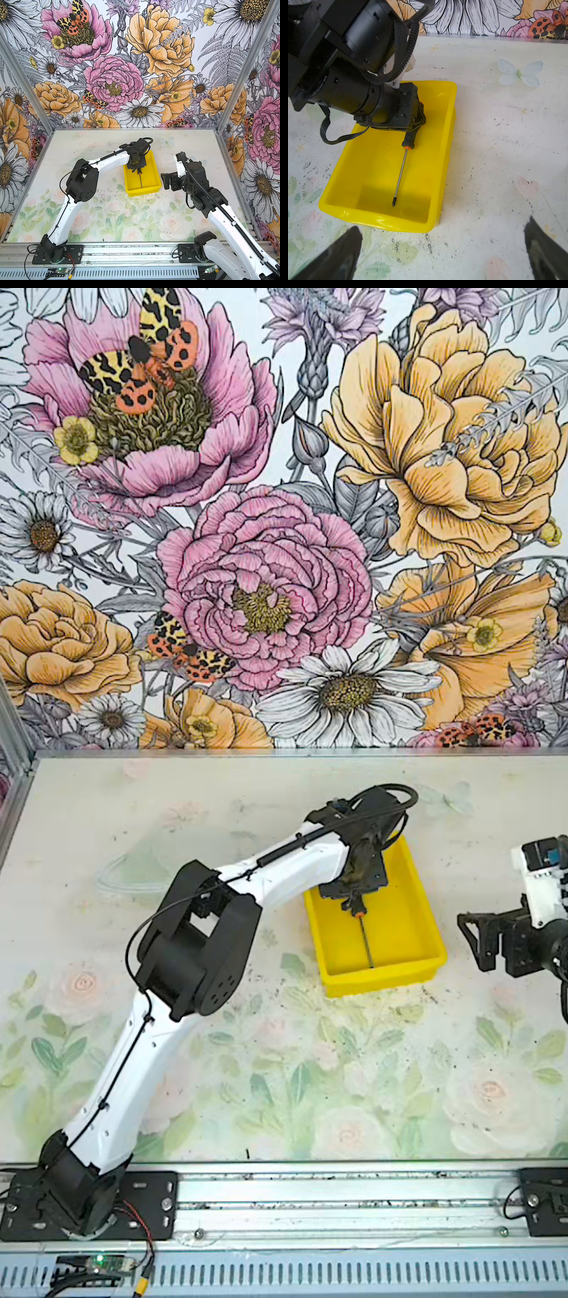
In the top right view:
Measured at the fingertips, my distance to the bin seen at (390,223) is 15.1 cm.
The left-right offset of the screwdriver seen at (401,171) with respect to the end effector is 7.9 cm left.
In the gripper's forward direction, the gap from the tips to the screwdriver seen at (401,171) measures 20.3 cm.
